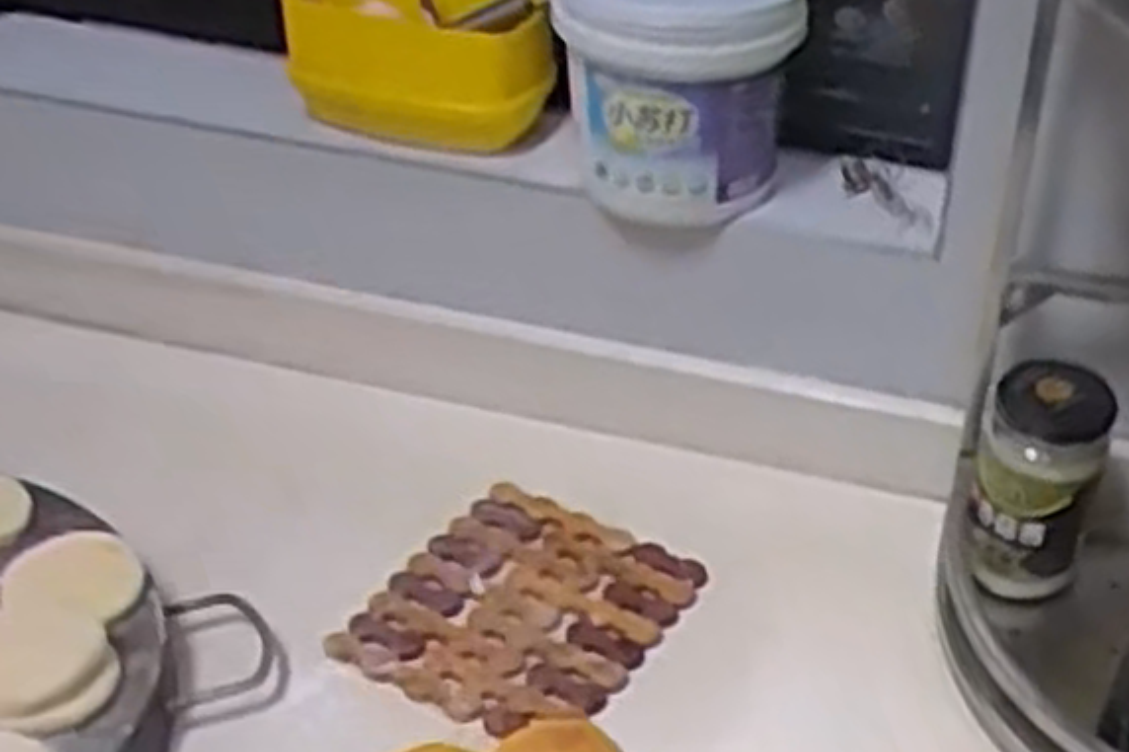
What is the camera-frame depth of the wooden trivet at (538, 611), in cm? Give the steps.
Edges: (324, 648), (707, 573)
Physical size across the view ≈ 20.0 cm
Size in the image = √((707 − 324)² + (648 − 573)²) = 390 px
Focal length ≈ 1530 px
Distance = focal length × physical size ÷ size in the image = 1530 × 20.0 ÷ 390 = 78.5 cm
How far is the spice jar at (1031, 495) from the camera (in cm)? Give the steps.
Edges: (1067, 361), (1002, 599)
Physical size across the view ≈ 12.6 cm
Size in the image = √((1067 − 1002)² + (599 − 361)²) = 247 px
Distance = focal length × physical size ÷ size in the image = 1530 × 12.6 ÷ 247 = 78.0 cm
